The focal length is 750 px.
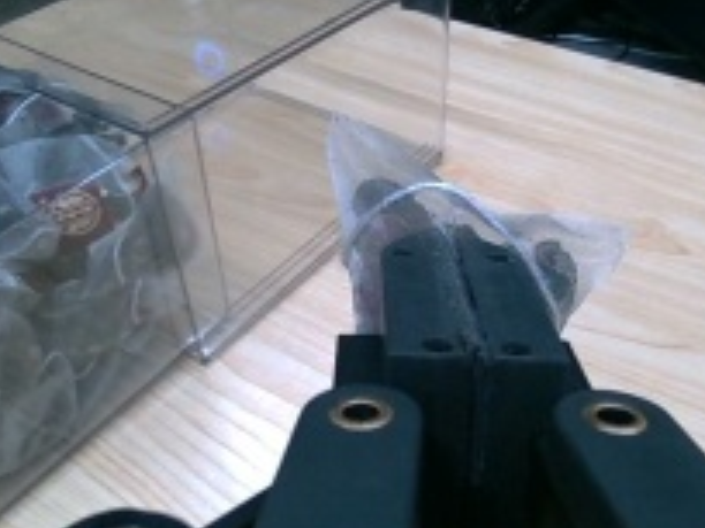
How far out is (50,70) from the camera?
28.1 centimetres

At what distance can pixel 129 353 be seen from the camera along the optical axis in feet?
0.92

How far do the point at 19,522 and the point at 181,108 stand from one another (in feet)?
0.49

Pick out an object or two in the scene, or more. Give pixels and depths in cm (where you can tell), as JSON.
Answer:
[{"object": "small clear tea bag", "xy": [464, 229]}, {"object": "box", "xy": [171, 67], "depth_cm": 43.4}]

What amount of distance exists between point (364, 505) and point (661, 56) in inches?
77.61

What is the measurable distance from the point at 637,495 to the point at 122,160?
0.705ft

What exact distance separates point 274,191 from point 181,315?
62 mm

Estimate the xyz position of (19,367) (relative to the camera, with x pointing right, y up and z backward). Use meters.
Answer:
(-0.106, -0.033, -0.242)

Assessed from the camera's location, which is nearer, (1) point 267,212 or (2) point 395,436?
(2) point 395,436

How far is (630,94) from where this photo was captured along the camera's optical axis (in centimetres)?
46.9

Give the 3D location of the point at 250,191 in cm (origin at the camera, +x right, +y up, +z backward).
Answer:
(-3.9, 2.8, -29.3)

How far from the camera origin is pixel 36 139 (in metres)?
0.25

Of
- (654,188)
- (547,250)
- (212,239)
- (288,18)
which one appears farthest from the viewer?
(288,18)

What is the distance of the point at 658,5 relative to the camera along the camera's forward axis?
1.71m

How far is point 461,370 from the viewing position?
83 mm

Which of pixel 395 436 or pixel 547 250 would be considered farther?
pixel 547 250

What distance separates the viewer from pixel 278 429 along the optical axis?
284mm

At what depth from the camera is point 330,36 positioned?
294mm
